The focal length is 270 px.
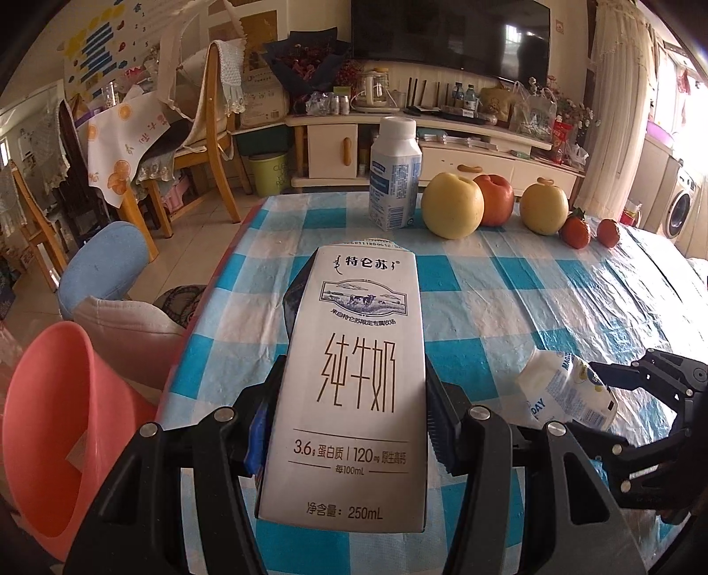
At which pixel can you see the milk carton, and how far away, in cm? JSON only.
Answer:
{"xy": [354, 376], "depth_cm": 9.3}

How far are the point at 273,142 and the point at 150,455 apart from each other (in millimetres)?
1460

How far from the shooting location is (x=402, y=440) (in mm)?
81

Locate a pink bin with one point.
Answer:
[58,425]

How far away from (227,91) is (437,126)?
39.17 inches

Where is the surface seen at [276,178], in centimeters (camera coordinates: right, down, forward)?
(-42.2, -60.8, 132.7)

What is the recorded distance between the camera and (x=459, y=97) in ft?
3.799

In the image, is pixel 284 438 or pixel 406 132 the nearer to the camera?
pixel 284 438

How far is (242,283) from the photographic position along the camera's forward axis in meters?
0.256

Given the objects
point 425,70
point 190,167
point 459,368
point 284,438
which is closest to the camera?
point 284,438

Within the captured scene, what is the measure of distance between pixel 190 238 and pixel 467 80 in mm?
1771

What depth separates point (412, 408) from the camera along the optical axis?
3.50 inches

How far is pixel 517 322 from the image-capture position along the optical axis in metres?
0.221

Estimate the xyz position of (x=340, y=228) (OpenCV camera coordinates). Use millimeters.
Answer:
(-19, -79, 331)

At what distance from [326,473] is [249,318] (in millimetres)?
179

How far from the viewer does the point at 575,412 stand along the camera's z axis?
11.8 cm

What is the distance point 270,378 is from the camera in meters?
0.092

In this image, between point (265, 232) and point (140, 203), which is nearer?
point (265, 232)

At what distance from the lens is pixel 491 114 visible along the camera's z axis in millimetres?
1154
